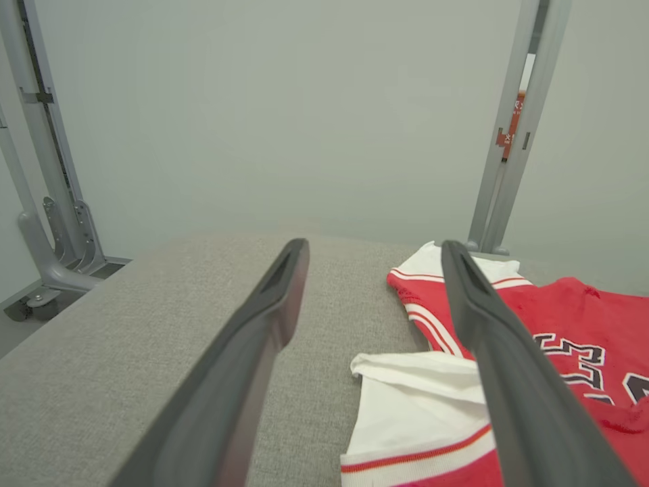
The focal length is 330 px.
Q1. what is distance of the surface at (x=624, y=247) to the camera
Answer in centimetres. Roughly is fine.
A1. About 67 cm.

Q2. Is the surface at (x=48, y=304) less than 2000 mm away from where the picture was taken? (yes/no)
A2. Yes.

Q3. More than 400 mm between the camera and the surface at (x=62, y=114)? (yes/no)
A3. Yes.

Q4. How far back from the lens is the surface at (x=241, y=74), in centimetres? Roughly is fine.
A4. About 69 cm.

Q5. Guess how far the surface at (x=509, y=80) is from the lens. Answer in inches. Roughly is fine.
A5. About 23 in.

